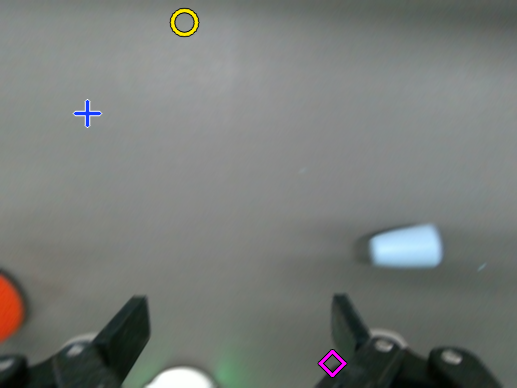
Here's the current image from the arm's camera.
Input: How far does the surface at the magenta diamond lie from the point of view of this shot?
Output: About 27.1 inches
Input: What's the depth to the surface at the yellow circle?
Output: About 22.1 inches
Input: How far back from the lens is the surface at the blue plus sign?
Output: About 23.7 inches
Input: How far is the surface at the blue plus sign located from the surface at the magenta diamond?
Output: About 28.8 inches
